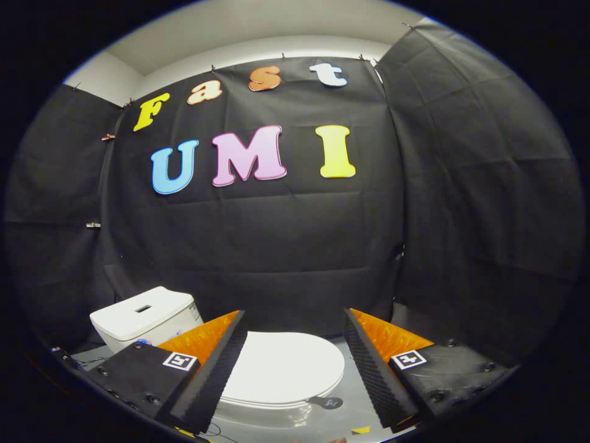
Where along the depth axis is the surface at (311,151), counting from the camera? Measure in cm. Answer in JSON. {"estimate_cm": 89.5}
Is the surface at (157,243) in front of the surface at (460,264), as seen from the camera? Answer in JSON. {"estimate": false}
How far does the camera sit from the surface at (287,258)? Measure in cm. Answer in JSON. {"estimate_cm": 92.8}
Range to the surface at (281,144)? Measure in cm. Answer in JSON. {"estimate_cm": 90.2}
How far back from the lens is the surface at (328,109)? Measure in cm. Answer in JSON. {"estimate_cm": 88.4}
Depth of the surface at (186,232) from the viewer? Measure in cm. Answer in JSON. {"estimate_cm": 93.4}
What distance separates the surface at (157,243) from the surface at (311,151)? Measure in cm. Answer in JSON. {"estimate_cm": 102.8}
how far apart the surface at (281,144) and the surface at (460,264)
Measure in cm. Answer in JSON. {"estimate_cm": 100.6}
